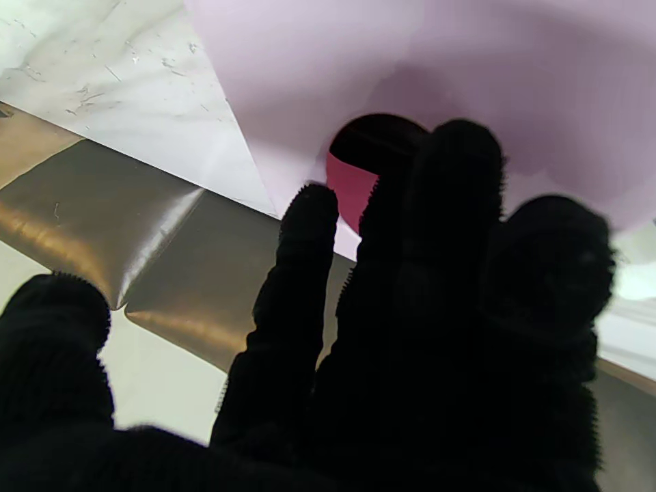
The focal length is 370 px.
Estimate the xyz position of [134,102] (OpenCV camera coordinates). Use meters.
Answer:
(-0.175, -0.130, 0.341)

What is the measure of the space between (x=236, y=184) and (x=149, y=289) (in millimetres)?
161

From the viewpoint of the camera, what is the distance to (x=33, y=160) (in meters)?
0.52

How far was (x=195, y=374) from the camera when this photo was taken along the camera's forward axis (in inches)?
15.54

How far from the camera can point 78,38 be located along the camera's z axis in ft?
0.93

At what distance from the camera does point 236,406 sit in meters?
0.12

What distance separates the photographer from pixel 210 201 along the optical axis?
1.579 feet

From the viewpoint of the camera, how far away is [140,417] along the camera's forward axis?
0.38 metres

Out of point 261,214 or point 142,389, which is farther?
point 261,214

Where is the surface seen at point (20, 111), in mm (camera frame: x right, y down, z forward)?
(-460, -201, 559)

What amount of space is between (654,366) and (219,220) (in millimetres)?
478

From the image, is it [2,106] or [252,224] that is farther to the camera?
[2,106]

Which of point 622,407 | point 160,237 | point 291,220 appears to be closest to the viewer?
point 291,220

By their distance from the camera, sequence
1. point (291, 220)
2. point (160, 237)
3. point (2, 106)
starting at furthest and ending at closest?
point (2, 106), point (160, 237), point (291, 220)

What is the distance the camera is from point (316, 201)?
0.511 feet

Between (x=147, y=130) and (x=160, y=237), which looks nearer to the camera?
(x=147, y=130)

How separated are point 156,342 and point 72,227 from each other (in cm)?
19.5

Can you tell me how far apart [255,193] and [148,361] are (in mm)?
216

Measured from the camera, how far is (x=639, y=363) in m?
0.34

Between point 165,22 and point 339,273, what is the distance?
287 millimetres

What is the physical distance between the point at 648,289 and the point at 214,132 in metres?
0.30

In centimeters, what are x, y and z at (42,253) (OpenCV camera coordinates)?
(-35.1, 0.9, 45.8)

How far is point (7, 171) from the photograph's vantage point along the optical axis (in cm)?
51.3
